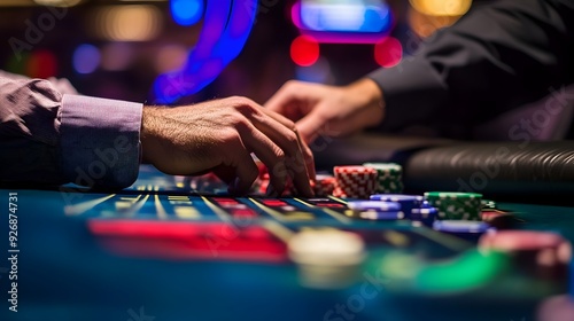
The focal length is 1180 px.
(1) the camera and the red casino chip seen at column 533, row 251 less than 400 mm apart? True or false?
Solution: False
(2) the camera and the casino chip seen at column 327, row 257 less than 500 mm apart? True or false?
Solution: False
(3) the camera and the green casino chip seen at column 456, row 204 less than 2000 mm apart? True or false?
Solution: True
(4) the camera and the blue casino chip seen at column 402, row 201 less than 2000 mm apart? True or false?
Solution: True
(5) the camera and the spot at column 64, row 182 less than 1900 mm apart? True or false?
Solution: True
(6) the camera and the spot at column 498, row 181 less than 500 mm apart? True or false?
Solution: False
